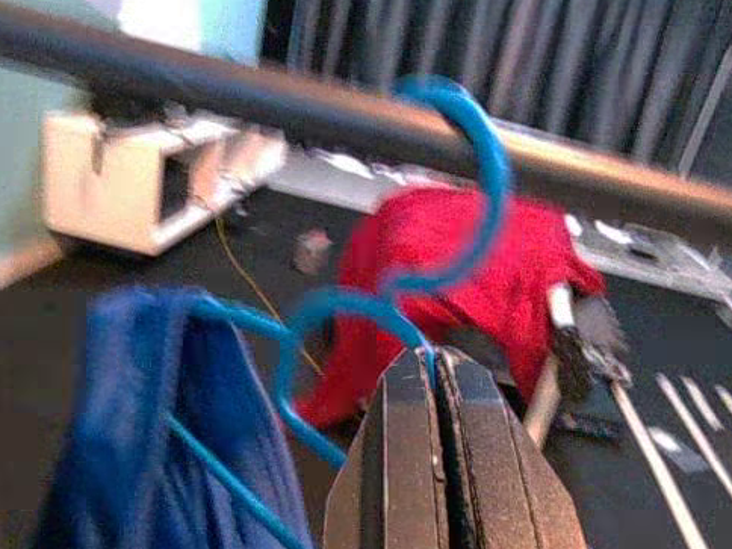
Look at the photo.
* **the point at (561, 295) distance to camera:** 46.6 inches
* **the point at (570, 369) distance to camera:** 43.7 inches
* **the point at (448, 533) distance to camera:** 2.7 inches
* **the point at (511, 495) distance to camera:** 2.9 inches
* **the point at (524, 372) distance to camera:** 46.8 inches
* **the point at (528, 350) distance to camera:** 46.1 inches
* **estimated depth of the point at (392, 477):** 2.9 inches
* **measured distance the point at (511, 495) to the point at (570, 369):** 43.6 inches
